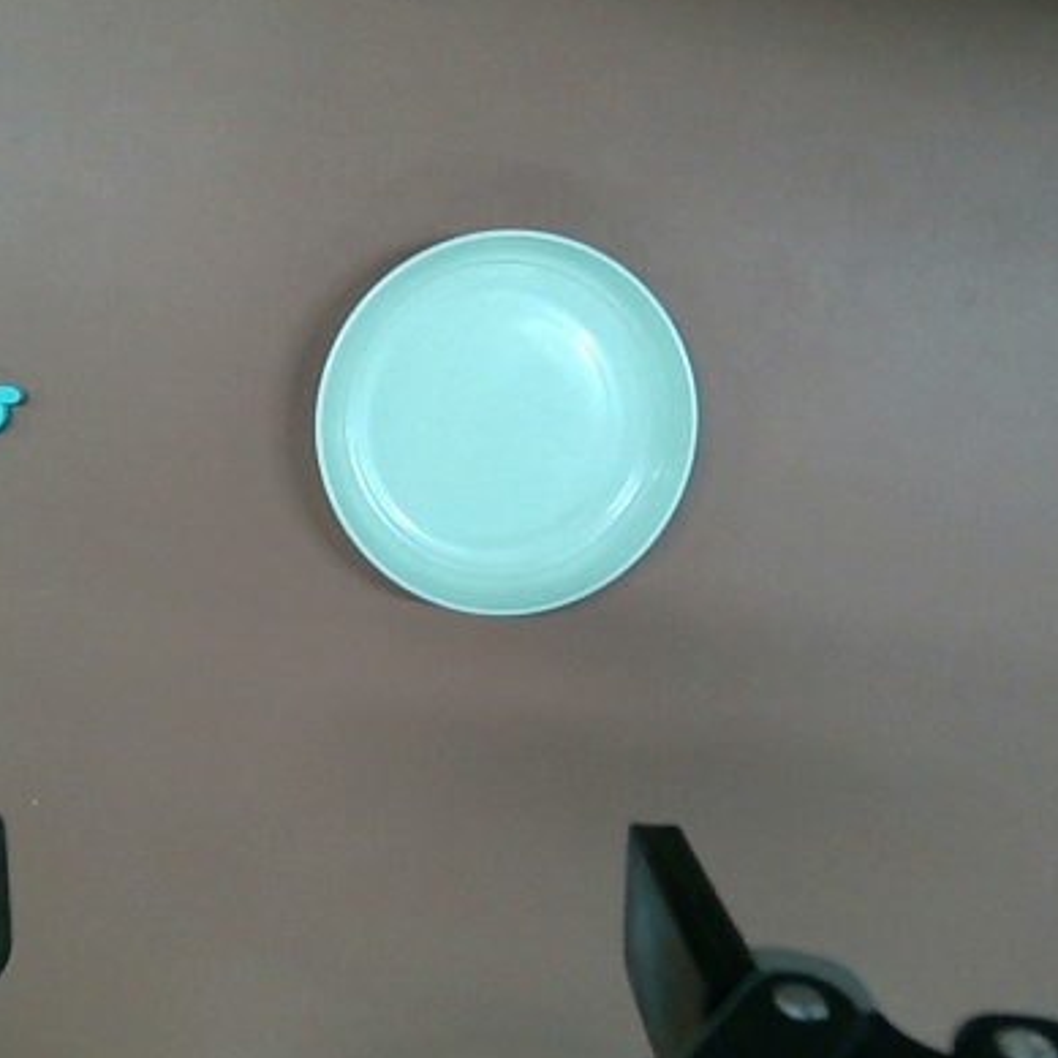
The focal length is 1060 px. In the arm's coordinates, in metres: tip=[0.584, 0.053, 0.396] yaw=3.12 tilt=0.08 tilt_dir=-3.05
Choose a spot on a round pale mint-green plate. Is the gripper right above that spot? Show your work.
Round pale mint-green plate: at (507, 398)
Spot straight below the gripper: (305, 497)
Error right in the picture ≈ 0.107 m
Error up in the picture ≈ 0.051 m
Picture right, in the arm's axes = (cos(yaw), sin(yaw)) = (cos(3.12), sin(3.12)) = (-1.000, 0.022)
Picture up, in the arm's axes = (-sin(yaw), cos(yaw)) = (-0.022, -1.000)
Move = error right · picture right + error up · picture up = 0.107 · (-1.000, 0.022) + 0.051 · (-0.022, -1.000) = (-0.108, -0.049) m
Target = tip + move = (0.584, 0.053) + (-0.108, -0.049) = (0.476, 0.004) m
Length of the move = √((-0.108)² + (-0.049)²) = 0.119 m
Lined up (within 0.02 m)? 0.119 ≥ 0.02, so no
